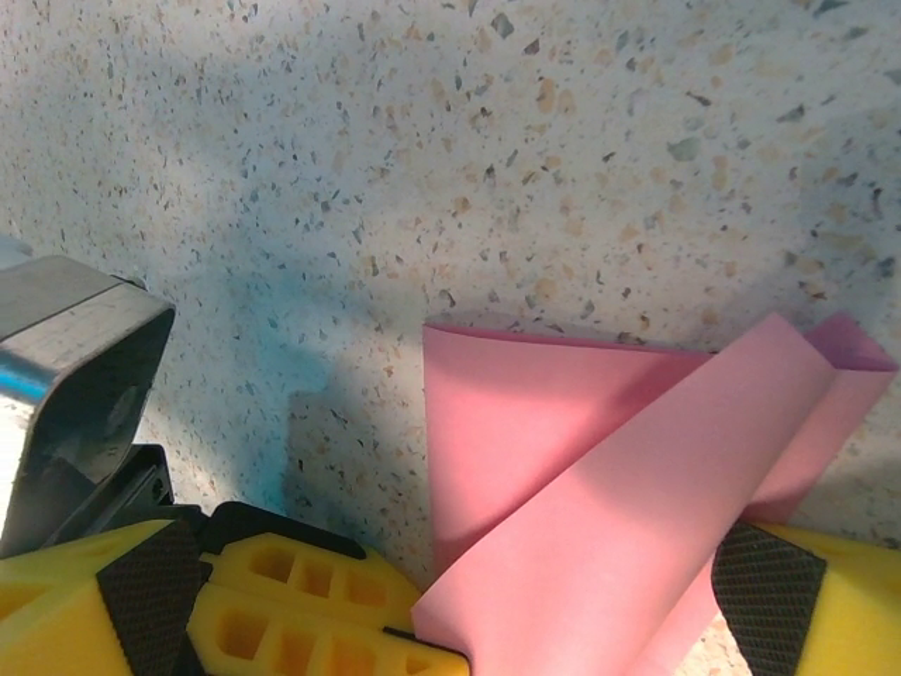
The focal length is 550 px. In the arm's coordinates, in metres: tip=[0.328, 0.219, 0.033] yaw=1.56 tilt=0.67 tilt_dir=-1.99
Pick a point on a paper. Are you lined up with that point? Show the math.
Paper: pixel (563, 423)
Going straight down, the gripper lands at: (516, 503)
Offset right in the image ≈ 0.008 m
Offset up in the image ≈ 0.017 m
Image right, in the arm's axes = (cos(yaw), sin(yaw)) = (cos(1.56), sin(1.56)) = (0.011, 1.000)
Image up, in the arm's axes = (-sin(yaw), cos(yaw)) = (-1.000, 0.011)
Move = offset right * image right + offset up * image up = 0.008 * (0.011, 1.000) + 0.017 * (-1.000, 0.011) = (-0.017, 0.008) m
New position = tip + move = (0.328, 0.219) + (-0.017, 0.008) = (0.311, 0.227) m
Length of the move = sqrt((-0.017)^2 + 0.008^2) = 0.019 m
Lined up (within 0.02 m)? 0.019 < 0.02, so yes
